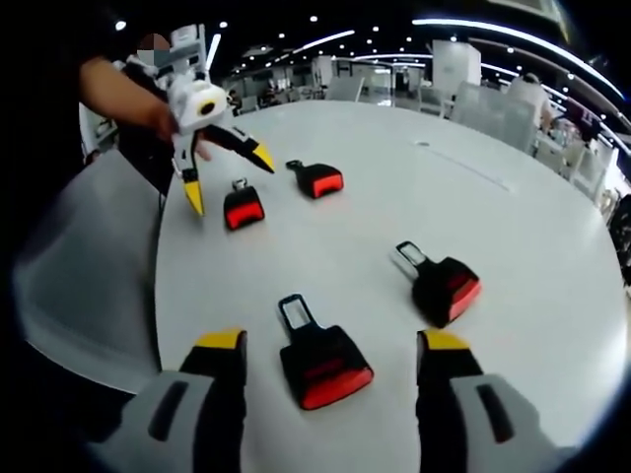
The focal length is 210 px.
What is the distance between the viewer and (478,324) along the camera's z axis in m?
0.130

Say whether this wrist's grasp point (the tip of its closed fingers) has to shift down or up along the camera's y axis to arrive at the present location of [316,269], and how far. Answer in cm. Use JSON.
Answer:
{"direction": "up", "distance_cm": 3.5}

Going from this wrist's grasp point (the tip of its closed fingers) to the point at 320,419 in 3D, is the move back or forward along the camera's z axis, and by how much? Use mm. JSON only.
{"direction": "back", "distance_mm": 26}

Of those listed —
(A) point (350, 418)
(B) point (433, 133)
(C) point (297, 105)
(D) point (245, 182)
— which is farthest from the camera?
(C) point (297, 105)

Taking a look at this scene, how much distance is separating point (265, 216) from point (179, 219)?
0.170m

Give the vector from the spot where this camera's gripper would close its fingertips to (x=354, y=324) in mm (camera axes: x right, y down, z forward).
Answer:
(20, 3, 25)

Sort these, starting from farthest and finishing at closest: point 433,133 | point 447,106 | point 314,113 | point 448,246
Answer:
point 447,106 → point 314,113 → point 433,133 → point 448,246

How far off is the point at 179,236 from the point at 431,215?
0.352m

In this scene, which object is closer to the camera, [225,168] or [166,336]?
[166,336]

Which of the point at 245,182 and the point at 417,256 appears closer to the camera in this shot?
the point at 417,256

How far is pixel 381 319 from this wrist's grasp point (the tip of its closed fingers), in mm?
49

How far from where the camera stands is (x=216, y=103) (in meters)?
0.205

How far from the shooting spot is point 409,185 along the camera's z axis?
0.973 ft

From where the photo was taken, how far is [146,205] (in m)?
0.306

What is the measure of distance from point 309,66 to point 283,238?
6.843 m

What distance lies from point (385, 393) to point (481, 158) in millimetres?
583

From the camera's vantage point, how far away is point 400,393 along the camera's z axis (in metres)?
0.106

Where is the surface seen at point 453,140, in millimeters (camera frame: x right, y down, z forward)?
(409, -317, 505)

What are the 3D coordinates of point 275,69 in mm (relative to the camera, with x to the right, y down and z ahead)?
(-1429, -5178, 4564)

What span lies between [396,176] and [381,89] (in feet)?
19.750

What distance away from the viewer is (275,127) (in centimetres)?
71.6

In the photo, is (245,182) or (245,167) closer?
(245,182)

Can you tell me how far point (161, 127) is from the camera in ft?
0.682

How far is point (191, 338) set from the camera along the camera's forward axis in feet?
0.477

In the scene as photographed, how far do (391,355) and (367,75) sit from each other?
659.9cm

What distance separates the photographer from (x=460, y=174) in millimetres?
323

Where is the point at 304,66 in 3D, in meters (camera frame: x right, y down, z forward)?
(-0.565, -5.253, 4.602)
